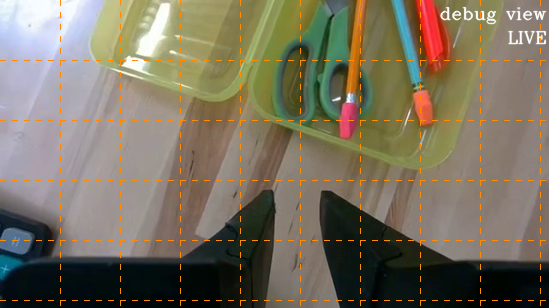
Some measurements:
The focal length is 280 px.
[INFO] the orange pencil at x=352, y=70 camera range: 21cm
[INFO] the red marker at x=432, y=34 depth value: 20cm
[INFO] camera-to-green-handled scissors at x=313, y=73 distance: 21cm
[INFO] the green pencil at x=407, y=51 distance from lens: 21cm
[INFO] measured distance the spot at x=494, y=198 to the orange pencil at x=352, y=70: 14cm
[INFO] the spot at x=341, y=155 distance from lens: 22cm
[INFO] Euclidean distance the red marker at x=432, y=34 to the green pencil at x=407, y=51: 2cm
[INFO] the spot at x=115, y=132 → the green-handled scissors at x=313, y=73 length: 17cm
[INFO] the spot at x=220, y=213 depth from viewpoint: 22cm
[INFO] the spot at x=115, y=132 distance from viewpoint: 24cm
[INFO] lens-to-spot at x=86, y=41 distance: 25cm
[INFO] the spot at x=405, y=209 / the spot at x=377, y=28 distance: 14cm
